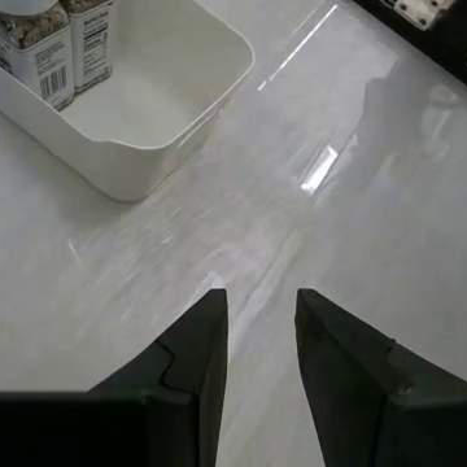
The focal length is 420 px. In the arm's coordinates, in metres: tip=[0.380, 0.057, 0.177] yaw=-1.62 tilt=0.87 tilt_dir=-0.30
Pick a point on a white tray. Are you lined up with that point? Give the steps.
White tray: pixel (196, 51)
Going straight down, the gripper lands at: (162, 396)
Gap right in the image ≈ -0.001 m
Gap up in the image ≈ 0.244 m
Image right, in the arm's axes = (cos(yaw), sin(yaw)) = (cos(-1.62), sin(-1.62)) = (-0.049, -0.999)
Image up, in the arm's axes = (-sin(yaw), cos(yaw)) = (0.999, -0.049)
Move = gap right * image right + gap up * image up = -0.001 * (-0.049, -0.999) + 0.244 * (0.999, -0.049) = (0.244, -0.011) m
New position = tip + move = (0.380, 0.057) + (0.244, -0.011) = (0.624, 0.046) m
Length of the move = sqrt(0.244^2 + (-0.011)^2) = 0.244 m
Lined up (within 0.02 m)? 0.244 >= 0.02, so no
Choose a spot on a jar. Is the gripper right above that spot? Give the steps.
Jar: pixel (23, 26)
Going straight down, the gripper lands at: (162, 396)
Gap right in the image ≈ -0.107 m
Gap up in the image ≈ 0.182 m
Image right, in the arm's axes = (cos(yaw), sin(yaw)) = (cos(-1.62), sin(-1.62)) = (-0.049, -0.999)
Image up, in the arm's axes = (-sin(yaw), cos(yaw)) = (0.999, -0.049)
Move = gap right * image right + gap up * image up = -0.107 * (-0.049, -0.999) + 0.182 * (0.999, -0.049) = (0.187, 0.098) m
New position = tip + move = (0.380, 0.057) + (0.187, 0.098) = (0.567, 0.155) m
Length of the move = sqrt(0.187^2 + 0.098^2) = 0.211 m
Lined up (within 0.02 m)? 0.211 >= 0.02, so no
